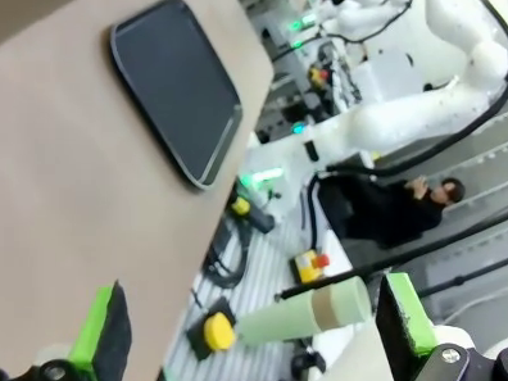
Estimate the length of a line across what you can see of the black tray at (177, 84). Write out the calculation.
Real size ≈ 26.0 cm
Edges: (139, 15), (222, 161)
Apparent size = sqrt((222 - 139)^2 + (161 - 15)^2) = 168 px
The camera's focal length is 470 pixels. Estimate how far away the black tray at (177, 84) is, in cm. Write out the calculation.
Depth = focal length * real size / apparent size = 470 * 26.0 / 168 = 72.7 cm
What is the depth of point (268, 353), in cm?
91.9
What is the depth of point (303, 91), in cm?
251.7
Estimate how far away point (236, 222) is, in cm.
105.7
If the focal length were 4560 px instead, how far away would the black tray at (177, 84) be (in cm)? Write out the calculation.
Depth = focal length * real size / apparent size = 4560 * 26.0 / 168 = 705.7 cm
